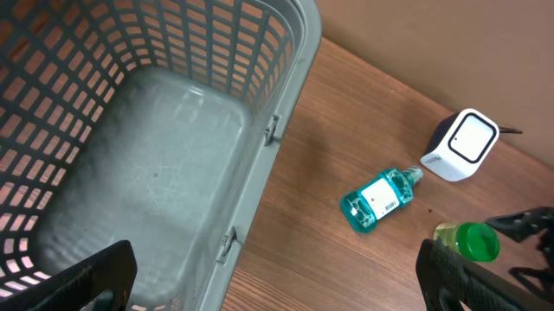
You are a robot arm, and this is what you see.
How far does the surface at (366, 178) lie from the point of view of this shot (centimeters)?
About 55.3 cm from the camera.
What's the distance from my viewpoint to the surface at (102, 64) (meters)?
Close to 0.450 m.
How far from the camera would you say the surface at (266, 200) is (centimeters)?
The camera is 50.6 cm from the surface at (266, 200).
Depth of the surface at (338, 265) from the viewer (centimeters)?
50.1 cm, roughly.
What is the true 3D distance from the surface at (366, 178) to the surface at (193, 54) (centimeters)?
About 38.6 cm.
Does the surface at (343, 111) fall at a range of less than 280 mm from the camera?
No
